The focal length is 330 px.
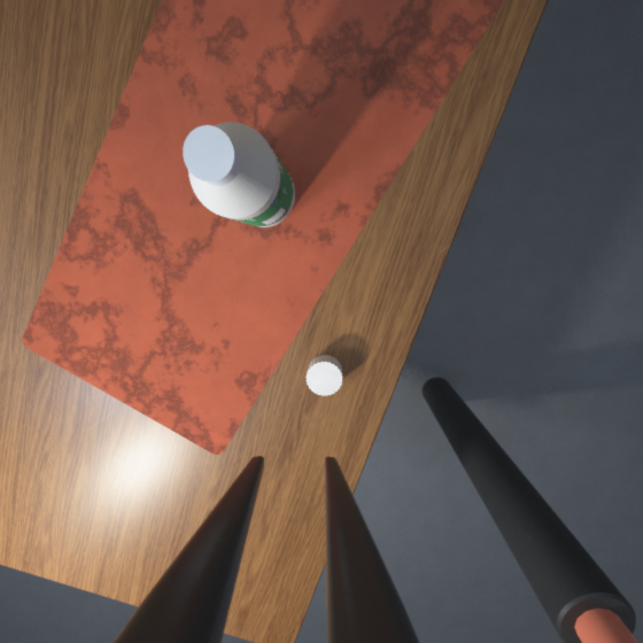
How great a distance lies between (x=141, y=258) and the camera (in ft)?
1.142

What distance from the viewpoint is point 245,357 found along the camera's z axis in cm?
36.5

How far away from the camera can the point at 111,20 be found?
0.304 m

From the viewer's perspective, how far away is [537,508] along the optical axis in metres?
0.510

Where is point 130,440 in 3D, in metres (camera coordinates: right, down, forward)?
(-0.228, 0.142, 0.396)

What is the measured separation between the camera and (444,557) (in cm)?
117.3

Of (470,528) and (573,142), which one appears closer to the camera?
(573,142)

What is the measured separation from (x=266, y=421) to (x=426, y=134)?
1.112 ft

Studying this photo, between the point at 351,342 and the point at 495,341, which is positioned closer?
the point at 351,342

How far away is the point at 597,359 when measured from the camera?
0.996 meters

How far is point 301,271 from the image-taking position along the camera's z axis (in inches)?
13.46

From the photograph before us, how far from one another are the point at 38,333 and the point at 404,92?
458 mm

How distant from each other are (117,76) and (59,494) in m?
0.482

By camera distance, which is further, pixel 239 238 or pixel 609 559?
pixel 609 559

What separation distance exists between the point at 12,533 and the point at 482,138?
0.726 metres

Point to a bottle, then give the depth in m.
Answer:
[238,175], 0.208 m

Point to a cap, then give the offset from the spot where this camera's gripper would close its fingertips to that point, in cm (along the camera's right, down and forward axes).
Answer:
(324, 376), offset (1.4, 0.1, 21.1)

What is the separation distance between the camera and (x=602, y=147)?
87.6 cm

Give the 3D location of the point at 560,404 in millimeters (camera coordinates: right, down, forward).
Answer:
(745, 259, 1031)
